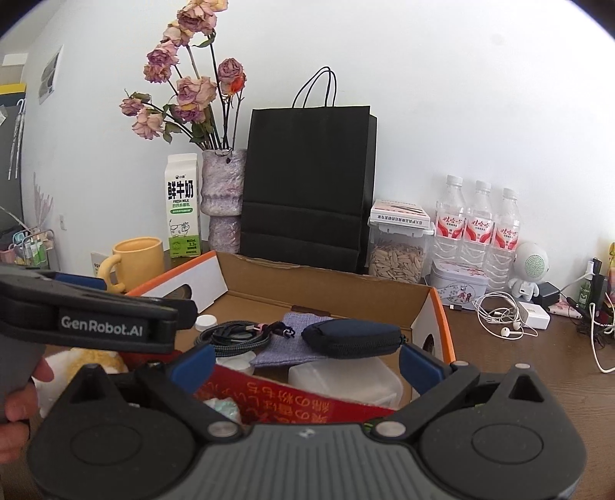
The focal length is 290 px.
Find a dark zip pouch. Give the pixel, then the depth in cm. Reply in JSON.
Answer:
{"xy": [352, 337], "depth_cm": 22.1}

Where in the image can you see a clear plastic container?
(346, 379)

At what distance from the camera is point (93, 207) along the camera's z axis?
0.970 m

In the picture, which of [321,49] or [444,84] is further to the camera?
[321,49]

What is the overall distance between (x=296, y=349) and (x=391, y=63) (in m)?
0.587

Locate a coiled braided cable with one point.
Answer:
(231, 335)

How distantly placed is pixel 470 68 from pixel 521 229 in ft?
1.180

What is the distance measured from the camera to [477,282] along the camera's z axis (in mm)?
434

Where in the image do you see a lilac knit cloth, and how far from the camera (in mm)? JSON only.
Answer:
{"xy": [292, 348], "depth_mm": 288}

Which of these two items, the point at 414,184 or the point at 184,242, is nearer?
the point at 414,184

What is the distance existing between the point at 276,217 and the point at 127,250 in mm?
299

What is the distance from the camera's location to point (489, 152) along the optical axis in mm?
454

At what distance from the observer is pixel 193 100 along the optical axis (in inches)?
17.15

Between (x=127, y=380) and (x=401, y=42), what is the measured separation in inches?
27.45

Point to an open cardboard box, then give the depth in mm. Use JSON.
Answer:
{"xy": [431, 308], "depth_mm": 317}

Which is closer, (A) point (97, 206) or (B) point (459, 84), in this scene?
(B) point (459, 84)

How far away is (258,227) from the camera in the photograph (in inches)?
22.70

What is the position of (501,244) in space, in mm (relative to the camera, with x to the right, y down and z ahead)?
(376, -64, 462)

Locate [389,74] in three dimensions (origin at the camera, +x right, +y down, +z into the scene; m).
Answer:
(0.171, -0.427, 0.473)

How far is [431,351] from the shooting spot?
0.263 m

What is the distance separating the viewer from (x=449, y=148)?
0.485m

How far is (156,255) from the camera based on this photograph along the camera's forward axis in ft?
1.417
